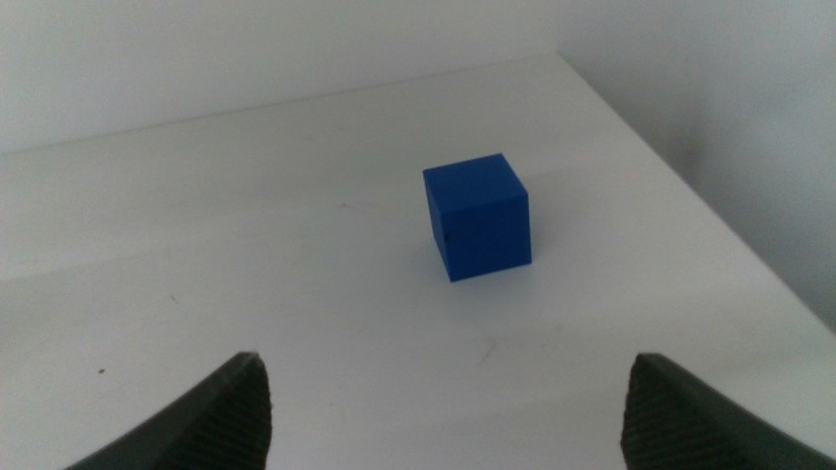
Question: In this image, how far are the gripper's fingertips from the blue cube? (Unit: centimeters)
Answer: Roughly 21.9 cm.

